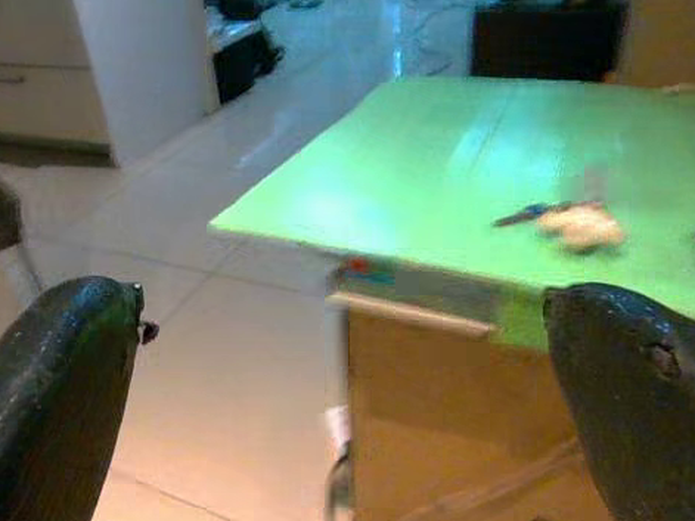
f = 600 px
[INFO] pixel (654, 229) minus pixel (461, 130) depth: -19.1 centimeters
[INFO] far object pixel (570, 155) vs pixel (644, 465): pixel (570, 155)
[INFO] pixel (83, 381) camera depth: 7.4 centimeters
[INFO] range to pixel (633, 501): 8.2 centimeters
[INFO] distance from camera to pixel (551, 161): 55.6 centimeters
